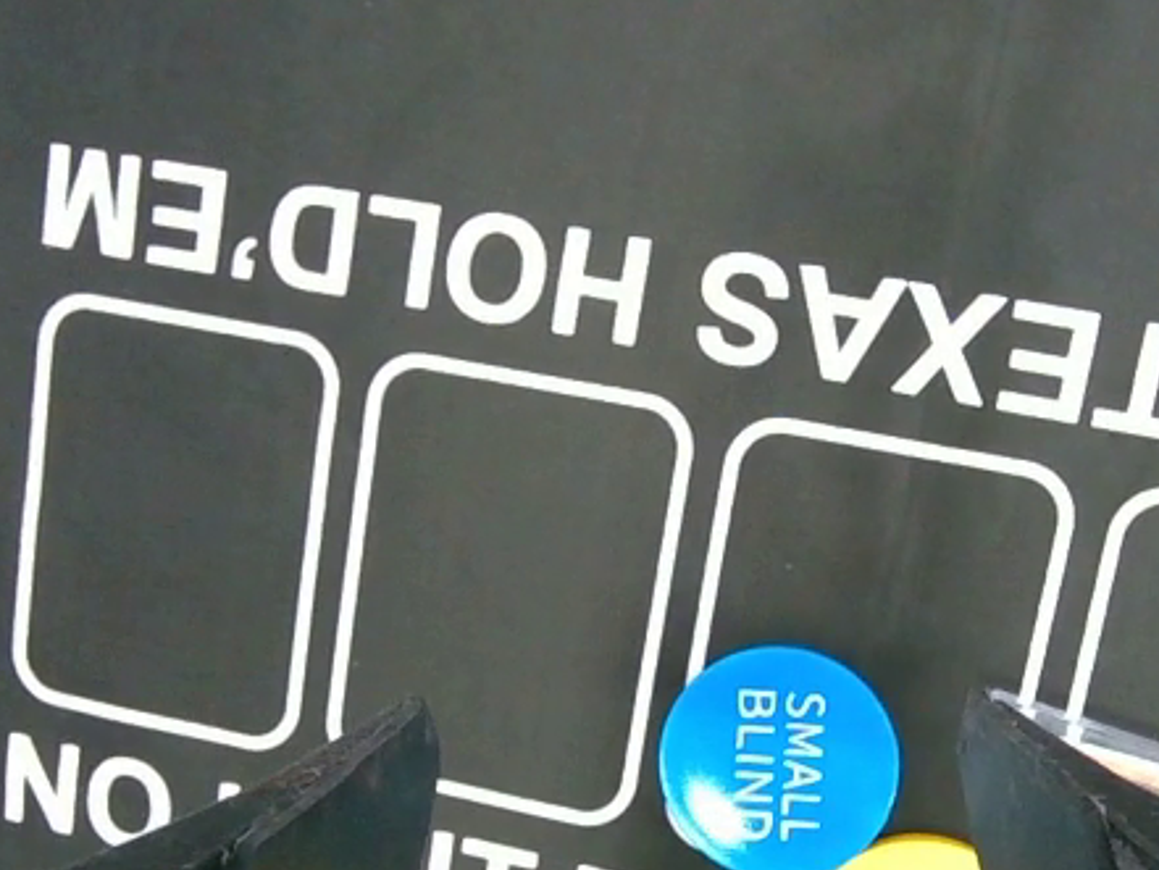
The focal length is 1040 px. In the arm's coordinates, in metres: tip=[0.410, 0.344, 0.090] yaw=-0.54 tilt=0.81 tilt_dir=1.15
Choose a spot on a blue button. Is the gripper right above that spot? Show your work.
Blue button: pixel (779, 763)
Going straight down, the gripper lands at: (749, 665)
Offset right in the picture ≈ 0.007 m
Offset up in the picture ≈ -0.021 m
Picture right, in the arm's axes = (cos(yaw), sin(yaw)) = (cos(-0.54), sin(-0.54)) = (0.858, -0.514)
Picture up, in the arm's axes = (-sin(yaw), cos(yaw)) = (0.514, 0.858)
Move = offset right · picture right + offset up · picture up = 0.007 · (0.858, -0.514) + (-0.021) · (0.514, 0.858) = (-0.005, -0.022) m
New position = tip + move = (0.410, 0.344) + (-0.005, -0.022) = (0.405, 0.322) m
Length of the move = √((-0.005)² + (-0.022)²) = 0.023 m
Lined up (within 0.02 m)? 0.023 ≥ 0.02, so no
